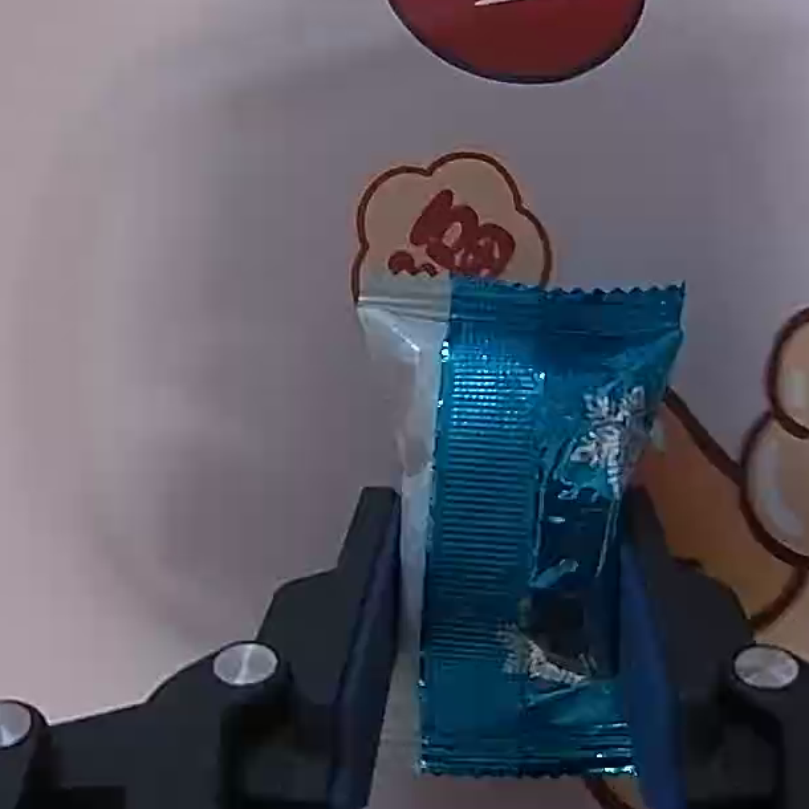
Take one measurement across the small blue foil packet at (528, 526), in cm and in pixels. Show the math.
Actual size ~ 2.6 cm
Edge pixels: (425, 518), (621, 535)
Size in pixels = sqrt((621 - 425)**2 + (535 - 518)**2) = 197 px
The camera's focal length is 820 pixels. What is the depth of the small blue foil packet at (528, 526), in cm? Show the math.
Depth = focal length * actual size / size in pixels = 820 * 2.6 / 197 = 10.8 cm
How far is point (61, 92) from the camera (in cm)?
15.1
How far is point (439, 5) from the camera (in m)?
0.155
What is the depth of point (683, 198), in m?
0.145
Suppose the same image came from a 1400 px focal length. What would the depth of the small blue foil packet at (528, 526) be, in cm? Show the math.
Depth = focal length * actual size / size in pixels = 1400 * 2.6 / 197 = 18.5 cm
